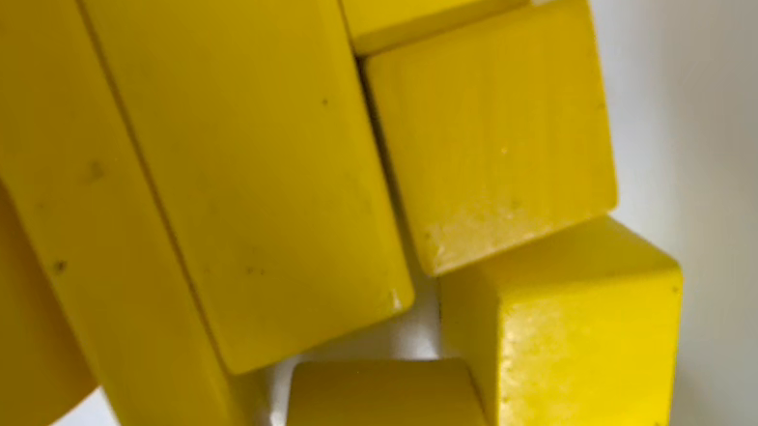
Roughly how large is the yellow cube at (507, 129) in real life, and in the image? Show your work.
Real size: about 3.0 cm
Opposite edges: (391, 170), (604, 95)
Apparent size = sqrt((604 - 391)^2 + (170 - 95)^2) = 226 px
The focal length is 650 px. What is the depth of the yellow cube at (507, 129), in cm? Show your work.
Distance from the camera = focal length * real size / apparent size = 650 * 3.0 / 226 = 8.6 cm
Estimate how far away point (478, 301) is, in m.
0.10
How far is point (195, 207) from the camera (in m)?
0.08
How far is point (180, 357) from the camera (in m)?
0.08
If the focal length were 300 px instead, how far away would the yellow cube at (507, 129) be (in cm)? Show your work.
Distance from the camera = focal length * real size / apparent size = 300 * 3.0 / 226 = 4.0 cm
